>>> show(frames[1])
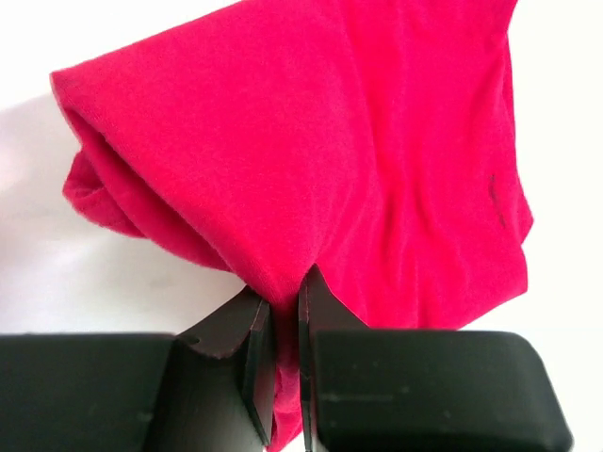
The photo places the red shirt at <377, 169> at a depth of 0.199 m.
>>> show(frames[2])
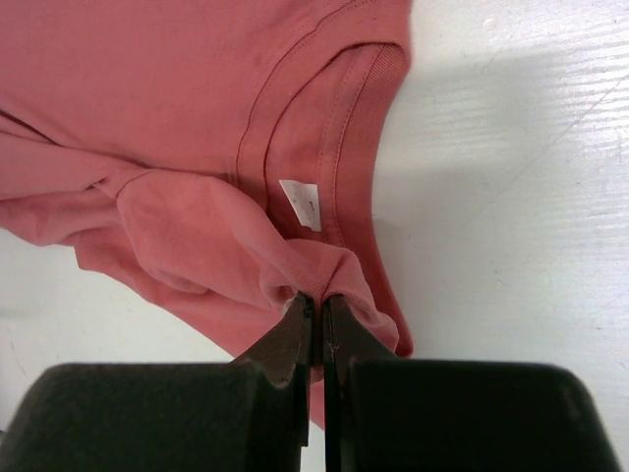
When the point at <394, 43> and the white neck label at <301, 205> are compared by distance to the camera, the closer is the point at <394, 43>.
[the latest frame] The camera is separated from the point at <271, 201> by 0.221 m.
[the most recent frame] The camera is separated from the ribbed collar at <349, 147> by 0.191 m.
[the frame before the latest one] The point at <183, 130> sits 0.116 m from the camera.
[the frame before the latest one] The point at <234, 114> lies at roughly 0.128 m from the camera.
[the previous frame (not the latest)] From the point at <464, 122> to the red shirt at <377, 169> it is 0.080 m.
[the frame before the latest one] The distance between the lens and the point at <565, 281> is 0.307 m.
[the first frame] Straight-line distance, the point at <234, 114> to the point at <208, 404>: 0.099 m.
